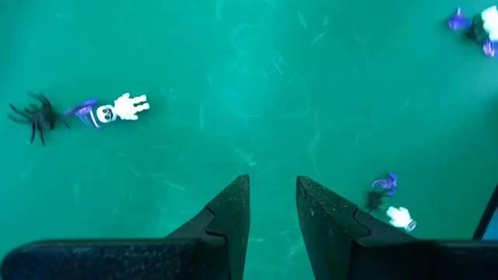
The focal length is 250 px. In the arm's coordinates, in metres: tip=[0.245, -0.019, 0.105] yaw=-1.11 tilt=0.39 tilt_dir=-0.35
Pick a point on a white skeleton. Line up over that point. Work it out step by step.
White skeleton: at (123, 108)
Going straight down, the gripper lands at: (226, 154)
Gap right in the image ≈ -0.077 m
Gap up in the image ≈ 0.037 m
Image right, in the arm's axes = (cos(yaw), sin(yaw)) = (cos(-1.11), sin(-1.11)) = (0.445, -0.896)
Image up, in the arm's axes = (-sin(yaw), cos(yaw)) = (0.896, 0.445)
Move = gap right * image right + gap up * image up = -0.077 * (0.445, -0.896) + 0.037 * (0.896, 0.445) = (-0.001, 0.085) m
Target = tip + move = (0.245, -0.019) + (-0.001, 0.085) = (0.244, 0.066) m
Distance to move = sqrt((-0.001)^2 + 0.085^2) = 0.085 m
Lined up to begin with (within 0.02 m)? 0.085 >= 0.02, so no
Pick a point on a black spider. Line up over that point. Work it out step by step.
Black spider: at (33, 117)
Going straight down, the gripper lands at: (226, 154)
Gap right in the image ≈ -0.136 m
Gap up in the image ≈ 0.030 m
Image right, in the arm's axes = (cos(yaw), sin(yaw)) = (cos(-1.11), sin(-1.11)) = (0.445, -0.896)
Image up, in the arm's axes = (-sin(yaw), cos(yaw)) = (0.896, 0.445)
Move = gap right * image right + gap up * image up = -0.136 * (0.445, -0.896) + 0.030 * (0.896, 0.445) = (-0.034, 0.135) m
Target = tip + move = (0.245, -0.019) + (-0.034, 0.135) = (0.211, 0.116) m
Distance to move = sqrt((-0.034)^2 + 0.135^2) = 0.139 m
Lined up to begin with (within 0.02 m)? 0.139 >= 0.02, so no
